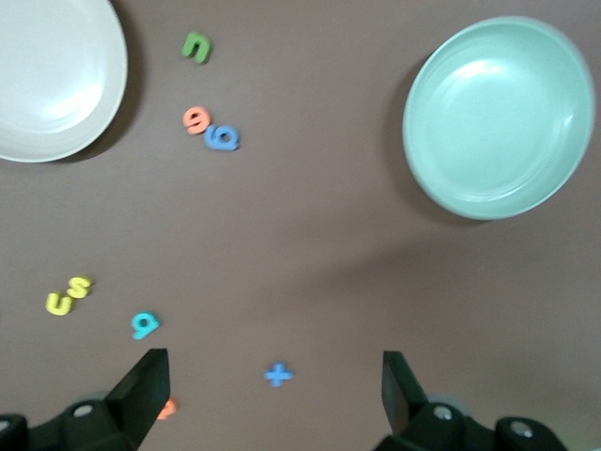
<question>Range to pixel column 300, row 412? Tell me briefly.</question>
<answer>In this image, the depth of pixel column 300, row 412 is roughly 44.8 centimetres.</answer>
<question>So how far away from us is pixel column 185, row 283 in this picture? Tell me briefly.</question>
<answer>Looking through the camera, pixel column 185, row 283 is about 41.4 centimetres away.</answer>
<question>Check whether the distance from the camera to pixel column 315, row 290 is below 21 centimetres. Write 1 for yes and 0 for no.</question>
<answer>0</answer>
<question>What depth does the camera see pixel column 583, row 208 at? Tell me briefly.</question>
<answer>The depth of pixel column 583, row 208 is 41.7 centimetres.</answer>
